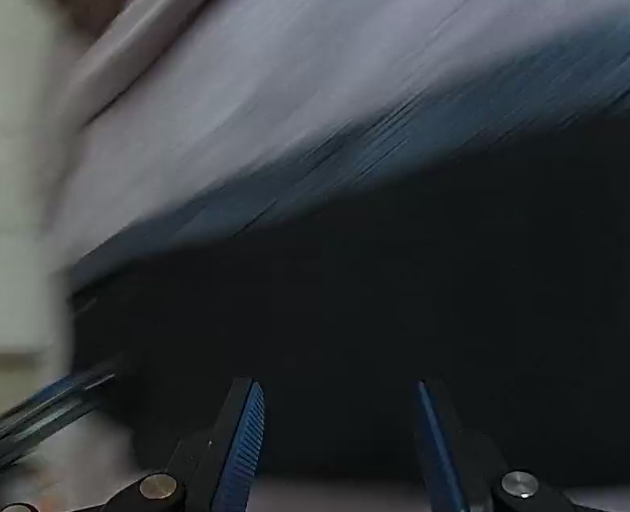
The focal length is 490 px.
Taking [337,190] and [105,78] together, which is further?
[105,78]

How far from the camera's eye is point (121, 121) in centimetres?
48.3

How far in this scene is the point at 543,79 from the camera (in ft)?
0.520

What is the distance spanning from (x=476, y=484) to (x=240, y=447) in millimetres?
48

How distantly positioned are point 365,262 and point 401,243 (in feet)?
0.066

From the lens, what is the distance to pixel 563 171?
5.92 inches

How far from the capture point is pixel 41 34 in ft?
5.099

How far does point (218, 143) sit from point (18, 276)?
1.425m

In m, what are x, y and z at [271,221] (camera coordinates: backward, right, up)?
(-0.260, -0.023, 0.018)

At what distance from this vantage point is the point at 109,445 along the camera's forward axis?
447 mm

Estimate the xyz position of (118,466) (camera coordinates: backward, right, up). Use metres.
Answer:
(-0.424, -0.195, -0.204)

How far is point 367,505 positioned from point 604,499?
10.6cm

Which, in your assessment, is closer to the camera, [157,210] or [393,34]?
[393,34]

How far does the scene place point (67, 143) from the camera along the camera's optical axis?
59.3cm

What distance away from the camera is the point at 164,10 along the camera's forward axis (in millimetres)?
369

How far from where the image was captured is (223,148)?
1.032ft

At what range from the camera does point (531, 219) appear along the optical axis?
158mm

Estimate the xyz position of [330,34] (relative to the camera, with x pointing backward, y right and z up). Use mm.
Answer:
(-243, 7, 118)

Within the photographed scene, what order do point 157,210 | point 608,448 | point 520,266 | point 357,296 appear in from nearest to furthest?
point 608,448, point 520,266, point 357,296, point 157,210

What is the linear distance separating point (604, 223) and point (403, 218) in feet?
0.273

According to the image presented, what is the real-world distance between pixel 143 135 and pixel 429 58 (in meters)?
0.308

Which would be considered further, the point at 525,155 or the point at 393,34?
the point at 393,34

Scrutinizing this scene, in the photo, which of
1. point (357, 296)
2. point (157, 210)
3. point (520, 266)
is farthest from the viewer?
point (157, 210)
